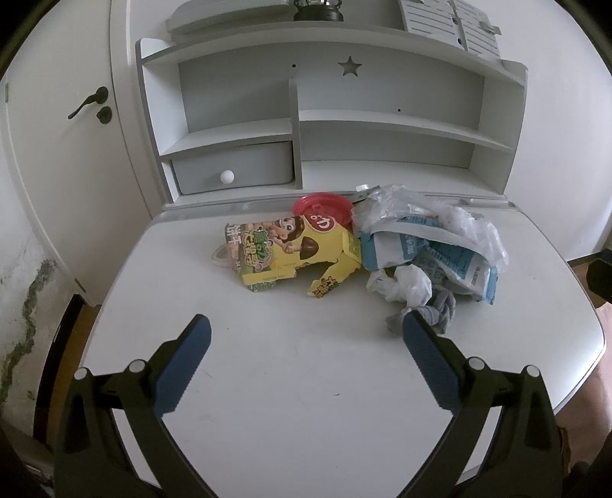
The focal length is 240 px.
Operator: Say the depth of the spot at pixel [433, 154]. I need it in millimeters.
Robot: roughly 503 millimeters
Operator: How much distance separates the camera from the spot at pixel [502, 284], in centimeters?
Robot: roughly 23.3 centimeters
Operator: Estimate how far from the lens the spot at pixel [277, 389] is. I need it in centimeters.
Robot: roughly 17.2 centimeters
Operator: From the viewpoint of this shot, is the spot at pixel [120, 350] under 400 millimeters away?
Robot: yes
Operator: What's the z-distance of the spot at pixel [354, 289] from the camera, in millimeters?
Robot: roughly 249 millimeters
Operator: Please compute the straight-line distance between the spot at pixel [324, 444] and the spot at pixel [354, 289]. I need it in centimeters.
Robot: roughly 16.1 centimeters
